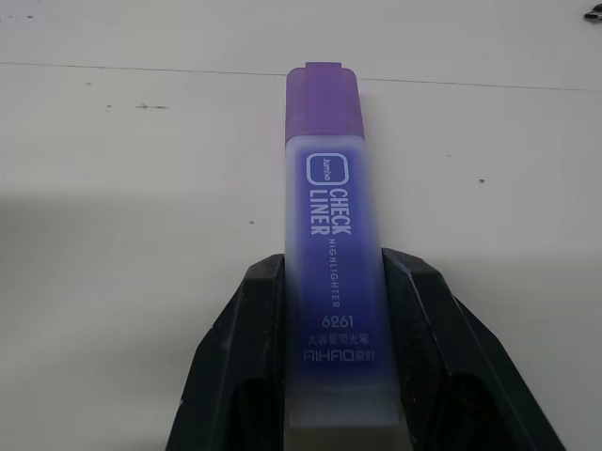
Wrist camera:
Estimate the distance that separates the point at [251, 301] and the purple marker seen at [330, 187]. roughly 4.2 cm
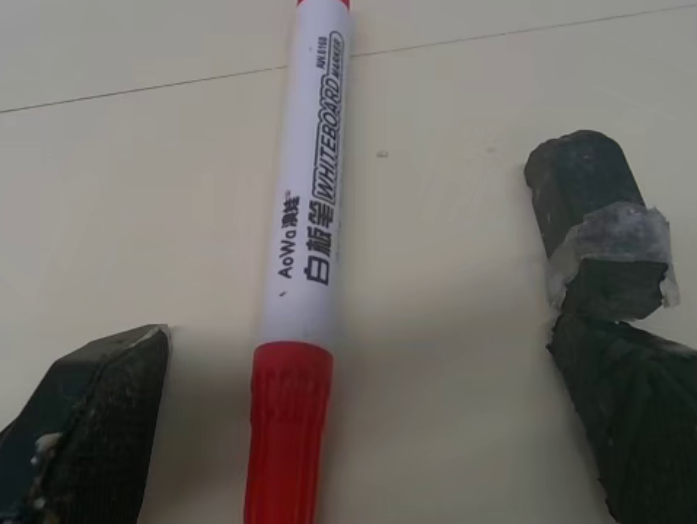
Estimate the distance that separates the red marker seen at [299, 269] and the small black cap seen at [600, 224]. roughly 5.1 cm
